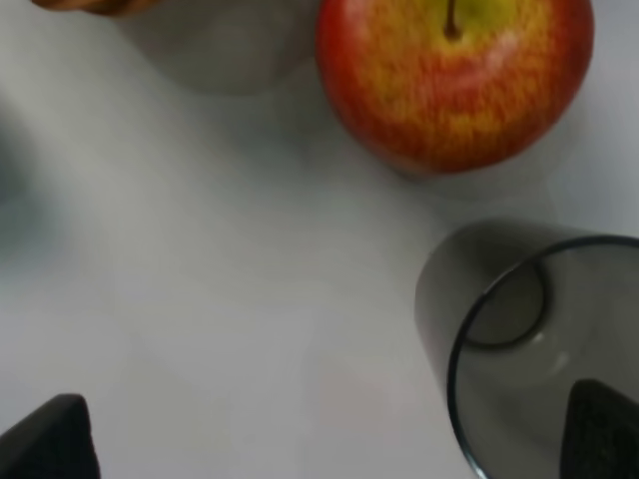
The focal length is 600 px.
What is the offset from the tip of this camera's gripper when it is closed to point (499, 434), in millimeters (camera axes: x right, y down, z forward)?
(48, 25, 55)

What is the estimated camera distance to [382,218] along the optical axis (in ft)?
0.762

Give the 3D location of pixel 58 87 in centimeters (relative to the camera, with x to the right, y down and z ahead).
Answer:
(-9.8, -5.9, 23.1)

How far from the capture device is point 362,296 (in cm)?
23.6

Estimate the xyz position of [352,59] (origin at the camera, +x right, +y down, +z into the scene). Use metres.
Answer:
(0.010, -0.050, 0.163)

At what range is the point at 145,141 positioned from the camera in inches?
9.15

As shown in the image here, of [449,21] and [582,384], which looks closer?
[582,384]

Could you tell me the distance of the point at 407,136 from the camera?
0.165 meters

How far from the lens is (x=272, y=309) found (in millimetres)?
239

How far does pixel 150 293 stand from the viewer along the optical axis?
0.240 metres

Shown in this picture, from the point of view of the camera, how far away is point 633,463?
96 mm

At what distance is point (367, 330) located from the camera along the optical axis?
238 millimetres

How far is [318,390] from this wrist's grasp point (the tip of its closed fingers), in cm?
12.6

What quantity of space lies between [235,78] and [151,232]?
0.068 metres

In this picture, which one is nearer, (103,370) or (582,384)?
(582,384)

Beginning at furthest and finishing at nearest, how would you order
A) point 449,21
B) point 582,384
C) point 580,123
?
point 580,123 > point 449,21 > point 582,384

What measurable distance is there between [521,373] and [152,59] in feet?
0.606

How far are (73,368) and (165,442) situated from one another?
4.8 centimetres

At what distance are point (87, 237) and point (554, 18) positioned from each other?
181mm

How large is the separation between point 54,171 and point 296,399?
13.1 centimetres

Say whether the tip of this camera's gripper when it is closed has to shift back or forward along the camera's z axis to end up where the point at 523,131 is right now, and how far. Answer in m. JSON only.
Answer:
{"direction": "forward", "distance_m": 0.044}

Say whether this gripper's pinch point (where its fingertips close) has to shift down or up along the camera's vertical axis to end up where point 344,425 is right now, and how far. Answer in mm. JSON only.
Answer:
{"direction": "down", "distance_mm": 43}

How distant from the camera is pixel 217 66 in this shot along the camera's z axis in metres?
0.228

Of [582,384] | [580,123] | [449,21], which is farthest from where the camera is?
[580,123]

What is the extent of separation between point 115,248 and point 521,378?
166 mm

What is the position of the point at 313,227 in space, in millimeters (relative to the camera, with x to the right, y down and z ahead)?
(-2, -6, 234)

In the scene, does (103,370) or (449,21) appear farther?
(103,370)
